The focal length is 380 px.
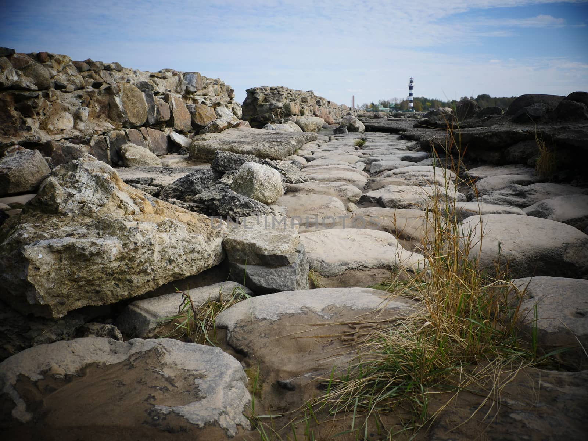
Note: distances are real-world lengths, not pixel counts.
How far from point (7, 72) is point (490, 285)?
4.46 meters

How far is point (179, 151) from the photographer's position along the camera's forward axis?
596cm

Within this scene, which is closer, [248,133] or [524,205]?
[524,205]

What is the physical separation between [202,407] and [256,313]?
2.08 feet

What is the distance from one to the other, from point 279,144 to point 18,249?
4295 millimetres

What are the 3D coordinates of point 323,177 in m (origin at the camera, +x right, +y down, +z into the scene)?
(0.38, -0.55, 4.77)

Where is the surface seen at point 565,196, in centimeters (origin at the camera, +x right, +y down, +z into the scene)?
(242, -22, 334)

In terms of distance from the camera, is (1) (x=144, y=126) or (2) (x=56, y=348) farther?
(1) (x=144, y=126)

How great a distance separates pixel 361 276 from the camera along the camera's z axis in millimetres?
2336

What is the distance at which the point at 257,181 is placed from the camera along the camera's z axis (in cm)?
345

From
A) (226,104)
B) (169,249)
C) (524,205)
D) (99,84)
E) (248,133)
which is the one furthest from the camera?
(226,104)

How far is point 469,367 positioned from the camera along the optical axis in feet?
4.32

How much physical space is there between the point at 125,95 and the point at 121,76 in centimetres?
48

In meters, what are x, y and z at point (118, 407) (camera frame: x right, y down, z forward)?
(-0.56, 0.60, 1.19)

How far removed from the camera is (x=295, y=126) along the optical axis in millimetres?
10156

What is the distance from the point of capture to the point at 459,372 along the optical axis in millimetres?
1290

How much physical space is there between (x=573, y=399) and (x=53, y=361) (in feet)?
5.66

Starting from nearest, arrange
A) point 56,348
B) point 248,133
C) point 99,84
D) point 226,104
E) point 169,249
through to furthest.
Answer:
point 56,348 → point 169,249 → point 99,84 → point 248,133 → point 226,104

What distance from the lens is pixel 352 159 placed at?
6477mm

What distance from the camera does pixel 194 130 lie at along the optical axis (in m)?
6.62

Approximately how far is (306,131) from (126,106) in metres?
7.21

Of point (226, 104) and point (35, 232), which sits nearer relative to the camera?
point (35, 232)

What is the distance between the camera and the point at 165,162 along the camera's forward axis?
520cm
